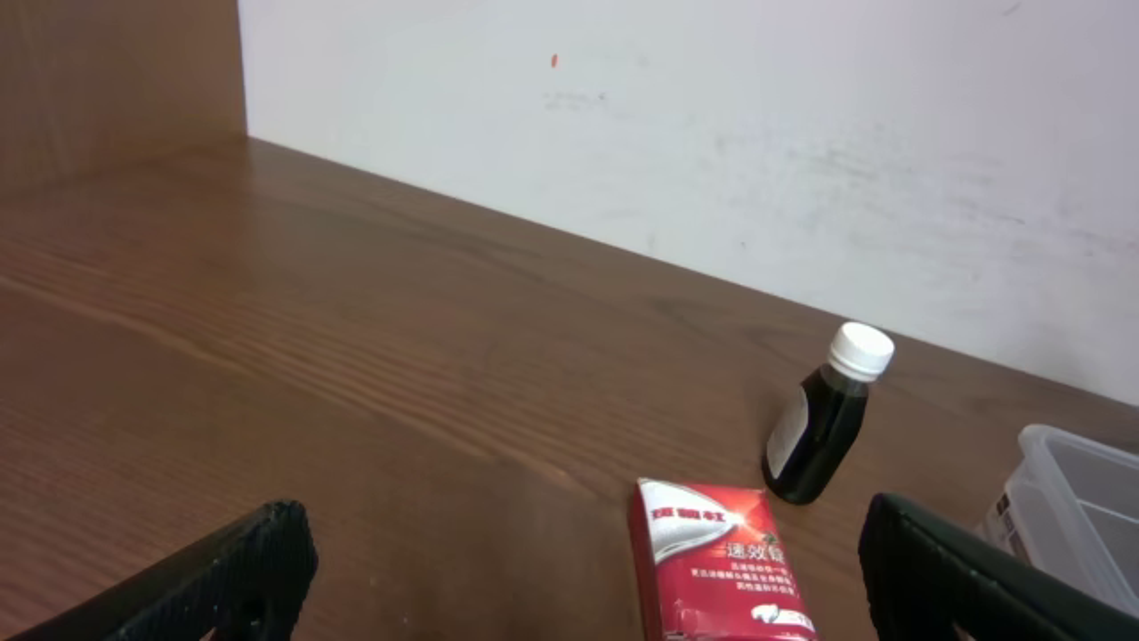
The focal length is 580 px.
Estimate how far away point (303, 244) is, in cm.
49.6
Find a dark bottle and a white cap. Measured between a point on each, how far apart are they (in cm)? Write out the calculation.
Dark bottle: at (821, 421), depth ≈ 32.8 cm
White cap: at (860, 348), depth ≈ 30.8 cm
Difference in the image plane ≈ 4.4 cm
Depth difference = 32.8 − 30.8 = 2.0 cm
Distance = √(difference in the image plane² + depth difference²) = √(4.4² + 2.0²) = 4.8 cm
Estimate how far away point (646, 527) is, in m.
0.275
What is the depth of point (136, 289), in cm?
40.0
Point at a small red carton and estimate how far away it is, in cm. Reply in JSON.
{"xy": [714, 572], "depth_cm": 25.3}
